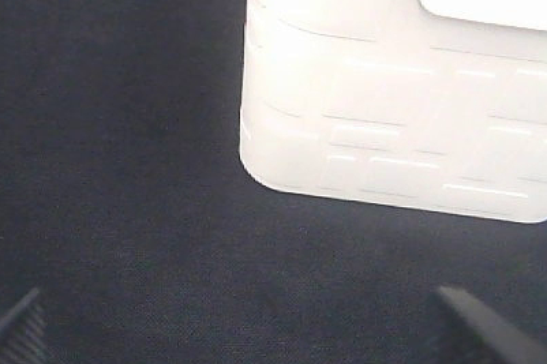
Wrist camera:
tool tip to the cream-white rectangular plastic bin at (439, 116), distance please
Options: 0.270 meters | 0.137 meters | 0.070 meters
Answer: 0.270 meters
